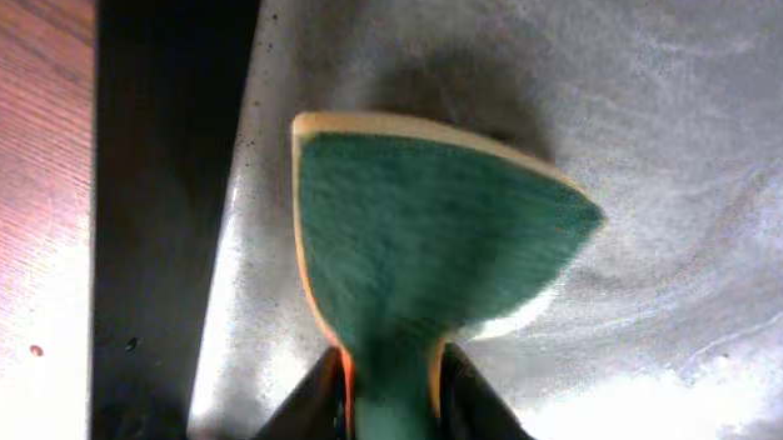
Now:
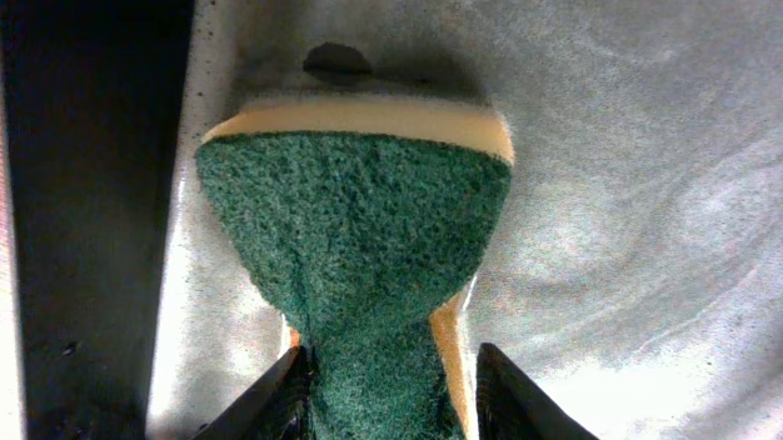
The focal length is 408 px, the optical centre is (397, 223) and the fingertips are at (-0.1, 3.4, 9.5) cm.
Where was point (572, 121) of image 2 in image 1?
[637, 114]
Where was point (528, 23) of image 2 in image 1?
[583, 28]
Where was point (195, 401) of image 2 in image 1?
[234, 403]
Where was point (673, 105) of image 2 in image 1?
[750, 97]
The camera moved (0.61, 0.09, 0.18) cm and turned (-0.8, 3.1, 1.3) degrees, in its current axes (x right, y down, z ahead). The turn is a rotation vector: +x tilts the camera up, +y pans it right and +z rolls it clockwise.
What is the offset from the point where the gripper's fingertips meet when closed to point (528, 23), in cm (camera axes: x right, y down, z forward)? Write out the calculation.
In image 1: (583, 28)
Lens distortion: small
Without the rotation = (583, 28) rotated by (0.8, -3.1, -1.3) degrees = (554, 22)
Shift in x = 554 - 528 = 26 px
Pixels from centre = 554 - 397 = 157 px
Depth = (focal length · move right - pixels from centre · move ahead) / shift = (408 · 0.61 - 157 · 0.18) / 26 = (248.88 - 28.26) / 26 = 220.62 / 26 = 8.5 cm
Right of the camera = (x - centre x) · depth / focal length = (528 - 397) · 8.5 / 408 = 2.7 cm
Down from the camera = (y - centre y) · depth / focal length = (23 - 223) · 8.5 / 408 = -4.2 cm
From the fingertips = (right, down, depth) - fingertips = (2.7, -4.2, 8.5) - (-0.1, 3.4, 9.5) = (2.8, -7.6, -1.0) cm
If I closed now, would that point be between the fingertips? no
